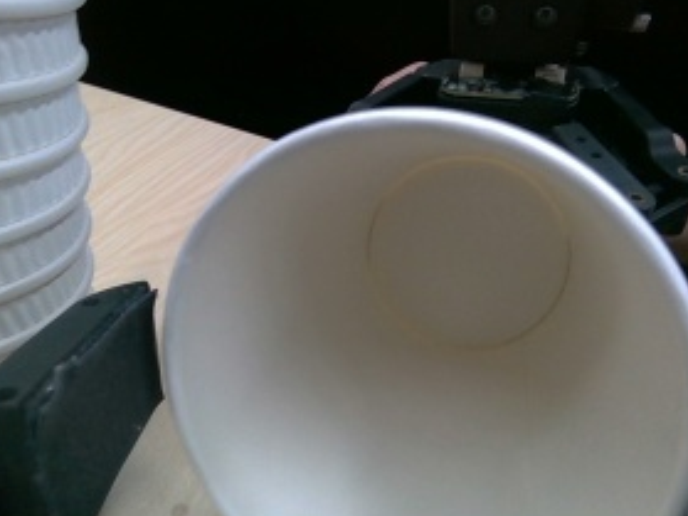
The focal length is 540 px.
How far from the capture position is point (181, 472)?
0.685 ft

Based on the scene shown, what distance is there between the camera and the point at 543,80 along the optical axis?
0.631ft

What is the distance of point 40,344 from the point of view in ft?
0.243

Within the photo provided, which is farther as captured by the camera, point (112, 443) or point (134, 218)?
point (134, 218)

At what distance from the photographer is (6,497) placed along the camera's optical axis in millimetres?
64

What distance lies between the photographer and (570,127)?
18.4cm

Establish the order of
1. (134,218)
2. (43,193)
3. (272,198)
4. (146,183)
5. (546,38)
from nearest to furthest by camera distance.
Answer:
(272,198), (43,193), (546,38), (134,218), (146,183)

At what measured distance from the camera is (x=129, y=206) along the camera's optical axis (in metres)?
0.374

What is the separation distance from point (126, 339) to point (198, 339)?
1.2 cm

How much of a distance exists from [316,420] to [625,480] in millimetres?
48

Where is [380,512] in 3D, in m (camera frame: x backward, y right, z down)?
(-0.087, 0.006, 0.042)

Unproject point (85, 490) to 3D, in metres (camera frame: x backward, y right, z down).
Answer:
(-0.071, -0.035, 0.031)

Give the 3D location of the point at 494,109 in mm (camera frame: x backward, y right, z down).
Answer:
(-192, 53, -52)

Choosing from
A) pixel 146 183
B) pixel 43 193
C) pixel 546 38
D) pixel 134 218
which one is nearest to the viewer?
pixel 43 193

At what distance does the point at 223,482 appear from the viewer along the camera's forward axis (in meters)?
0.079

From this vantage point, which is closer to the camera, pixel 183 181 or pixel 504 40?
pixel 504 40

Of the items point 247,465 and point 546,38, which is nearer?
point 247,465

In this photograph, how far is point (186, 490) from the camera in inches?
8.00

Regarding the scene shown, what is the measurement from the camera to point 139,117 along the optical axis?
51.6 centimetres

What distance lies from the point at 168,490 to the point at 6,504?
0.498 feet

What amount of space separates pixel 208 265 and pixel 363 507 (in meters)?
0.047

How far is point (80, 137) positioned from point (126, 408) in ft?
0.251

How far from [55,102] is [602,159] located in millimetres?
155
